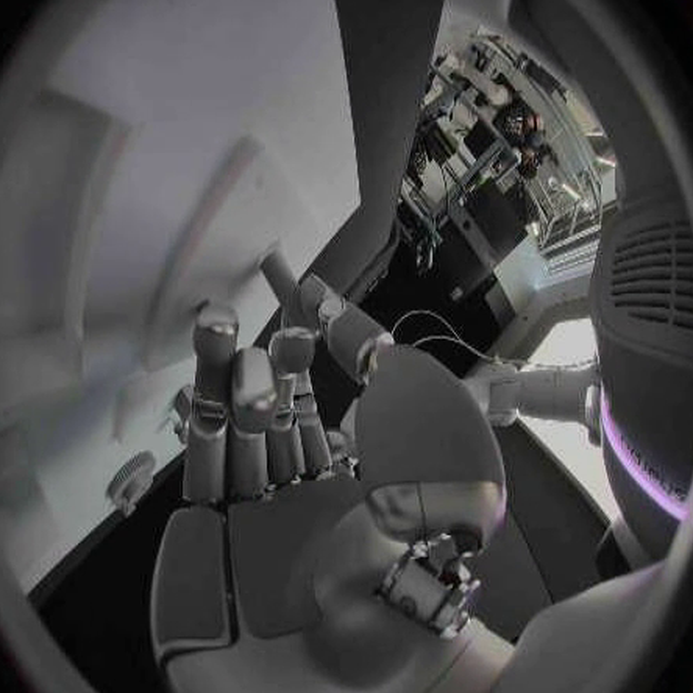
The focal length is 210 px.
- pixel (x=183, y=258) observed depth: 72 mm
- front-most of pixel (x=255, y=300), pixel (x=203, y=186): pixel (x=203, y=186)
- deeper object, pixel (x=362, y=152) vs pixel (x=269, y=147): pixel (x=362, y=152)
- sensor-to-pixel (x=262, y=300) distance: 181 mm
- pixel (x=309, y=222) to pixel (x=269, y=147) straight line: 76 mm
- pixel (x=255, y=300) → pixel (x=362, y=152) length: 132 mm
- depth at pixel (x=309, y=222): 148 mm
